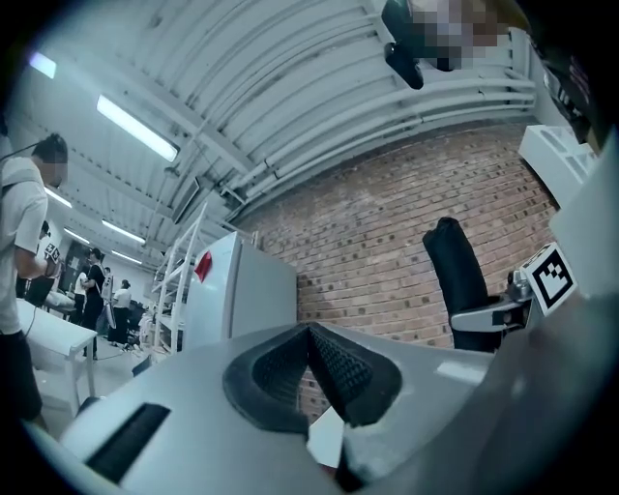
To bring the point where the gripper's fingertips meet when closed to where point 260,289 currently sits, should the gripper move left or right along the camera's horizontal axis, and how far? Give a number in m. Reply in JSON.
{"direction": "left", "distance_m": 0.261}

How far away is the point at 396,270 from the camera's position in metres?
0.785

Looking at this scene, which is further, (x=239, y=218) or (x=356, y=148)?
(x=239, y=218)

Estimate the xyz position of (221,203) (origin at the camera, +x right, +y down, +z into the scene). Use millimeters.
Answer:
(-1239, -644, 1845)

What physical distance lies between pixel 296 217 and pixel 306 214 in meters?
0.112

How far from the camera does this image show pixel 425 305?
0.631 meters

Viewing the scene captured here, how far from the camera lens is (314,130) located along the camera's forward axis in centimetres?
107.5

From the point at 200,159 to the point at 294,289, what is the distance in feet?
6.892

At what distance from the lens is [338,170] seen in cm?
136.1

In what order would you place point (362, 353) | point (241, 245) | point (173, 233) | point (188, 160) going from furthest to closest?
point (173, 233), point (188, 160), point (241, 245), point (362, 353)

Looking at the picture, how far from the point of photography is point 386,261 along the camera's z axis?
0.834 m

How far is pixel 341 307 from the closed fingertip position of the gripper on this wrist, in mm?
852

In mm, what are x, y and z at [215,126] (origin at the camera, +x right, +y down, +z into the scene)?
(-1059, -1398, 1199)

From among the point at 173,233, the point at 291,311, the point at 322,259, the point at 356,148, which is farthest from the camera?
the point at 173,233

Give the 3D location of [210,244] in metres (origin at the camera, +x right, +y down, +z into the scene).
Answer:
(-1.066, -0.052, 1.417)

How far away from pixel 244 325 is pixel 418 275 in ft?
3.080

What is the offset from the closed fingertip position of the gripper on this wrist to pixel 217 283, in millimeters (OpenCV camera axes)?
(-437, 111, 503)

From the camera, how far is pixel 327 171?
1.444 meters

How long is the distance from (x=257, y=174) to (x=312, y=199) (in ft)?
2.234

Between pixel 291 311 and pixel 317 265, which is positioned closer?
pixel 291 311

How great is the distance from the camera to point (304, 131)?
4.570ft

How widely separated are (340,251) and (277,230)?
0.758m

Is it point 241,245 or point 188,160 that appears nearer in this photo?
point 241,245

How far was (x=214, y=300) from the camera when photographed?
581 mm

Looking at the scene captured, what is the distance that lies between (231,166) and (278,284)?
1.825 meters

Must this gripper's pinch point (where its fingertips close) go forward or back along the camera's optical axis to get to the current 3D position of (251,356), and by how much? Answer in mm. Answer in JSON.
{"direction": "back", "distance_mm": 51}

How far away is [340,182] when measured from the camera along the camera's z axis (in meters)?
1.279
